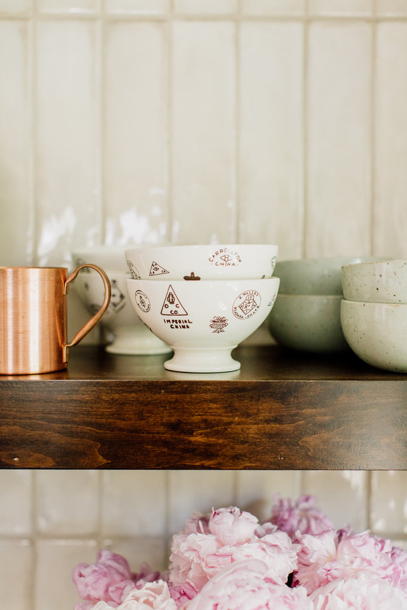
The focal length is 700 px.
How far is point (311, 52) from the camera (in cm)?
79.1
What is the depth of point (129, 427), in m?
0.561
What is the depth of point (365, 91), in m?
0.793
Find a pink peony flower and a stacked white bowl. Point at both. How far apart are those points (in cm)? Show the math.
Pink peony flower: at (222, 554), depth ≈ 59.6 cm
Stacked white bowl: at (202, 299), depth ≈ 57.4 cm
Offset across the image ≈ 21.8 cm
Depth offset = 59.6 - 57.4 = 2.2 cm
Straight-line distance = √(offset across the image² + depth offset²) = √(21.8² + 2.2²) = 21.9 cm
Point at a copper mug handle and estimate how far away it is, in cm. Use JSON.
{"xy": [97, 314], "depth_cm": 62.2}
